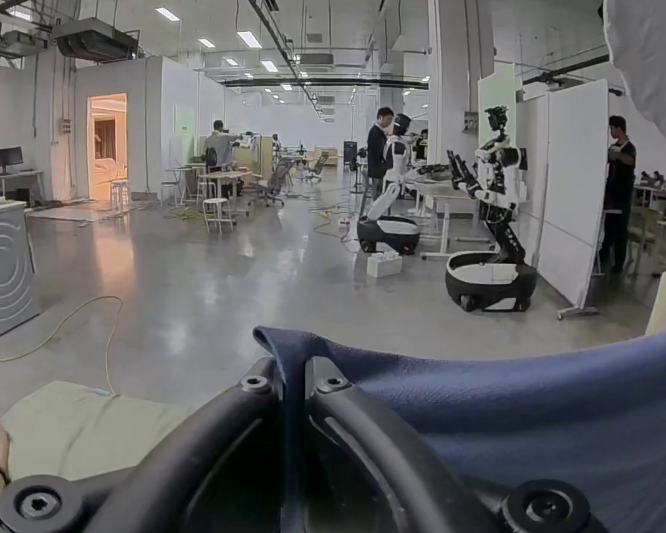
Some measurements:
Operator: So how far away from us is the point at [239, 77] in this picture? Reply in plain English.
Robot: The point at [239, 77] appears at a camera distance of 653 centimetres.
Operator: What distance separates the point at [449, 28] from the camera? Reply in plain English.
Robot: The point at [449, 28] is at a depth of 473 centimetres.
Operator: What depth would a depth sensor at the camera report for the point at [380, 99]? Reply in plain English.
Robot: In camera coordinates, the point at [380, 99] has a depth of 633 centimetres.
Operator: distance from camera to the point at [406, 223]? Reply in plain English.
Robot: The depth of the point at [406, 223] is 397 centimetres.
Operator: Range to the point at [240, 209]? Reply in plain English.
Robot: From the lens, the point at [240, 209] is about 587 centimetres away.
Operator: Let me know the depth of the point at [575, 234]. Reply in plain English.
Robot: The distance from the camera to the point at [575, 234] is 251 centimetres.
